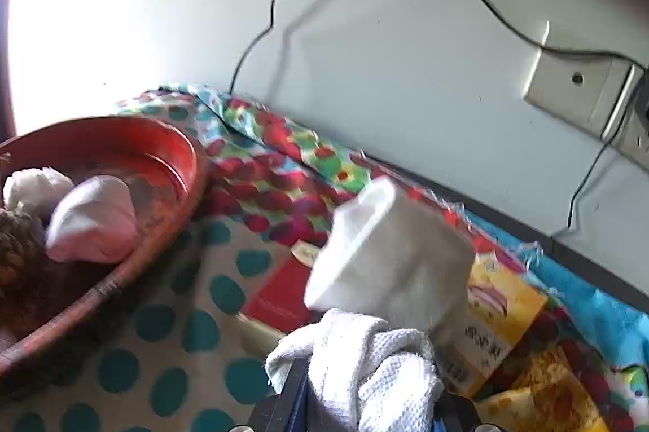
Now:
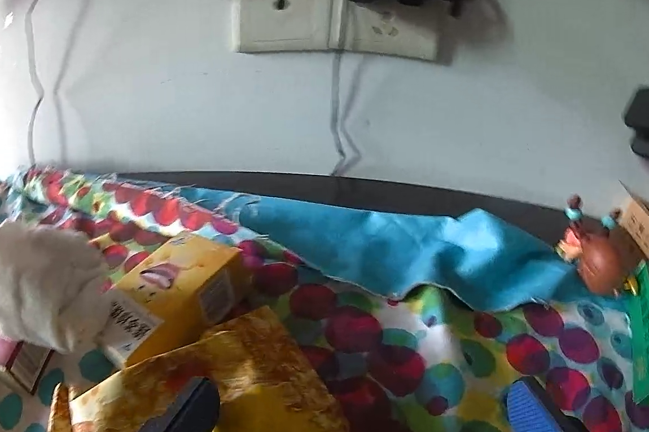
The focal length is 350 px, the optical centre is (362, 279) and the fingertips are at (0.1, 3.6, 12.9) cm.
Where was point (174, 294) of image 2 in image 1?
[512, 322]
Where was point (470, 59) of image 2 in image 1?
out of view
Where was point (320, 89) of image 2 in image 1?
[578, 166]
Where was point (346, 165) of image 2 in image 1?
[565, 233]
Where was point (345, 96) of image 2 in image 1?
[592, 179]
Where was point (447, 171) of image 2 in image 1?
[630, 266]
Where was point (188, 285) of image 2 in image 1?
[520, 318]
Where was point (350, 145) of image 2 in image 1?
[576, 218]
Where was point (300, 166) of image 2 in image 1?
[528, 217]
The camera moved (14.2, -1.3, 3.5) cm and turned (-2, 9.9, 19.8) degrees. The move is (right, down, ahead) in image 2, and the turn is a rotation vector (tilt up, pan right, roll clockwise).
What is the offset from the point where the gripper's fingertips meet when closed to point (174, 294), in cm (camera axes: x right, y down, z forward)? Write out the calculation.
Same point in image 1: (512, 322)
Lens distortion: too large to triangulate
Depth ~ 15.0 cm
Right of the camera ~ -9.0 cm
Down from the camera ~ 0.7 cm
From the fingertips = (right, down, depth) - fingertips = (-9.0, 0.7, 15.0) - (0.1, 3.6, 12.9) = (-9.1, -2.9, 2.1) cm
Between the fingers? no
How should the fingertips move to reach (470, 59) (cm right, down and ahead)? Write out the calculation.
Same point in image 1: out of view, so can't triangulate
Depth ~ 23.5 cm
Right of the camera ~ 8.9 cm
Down from the camera ~ -18.1 cm
From the fingertips = (right, down, depth) - fingertips = (8.9, -18.1, 23.5) - (0.1, 3.6, 12.9) = (8.8, -21.7, 10.6) cm
Between the fingers? no
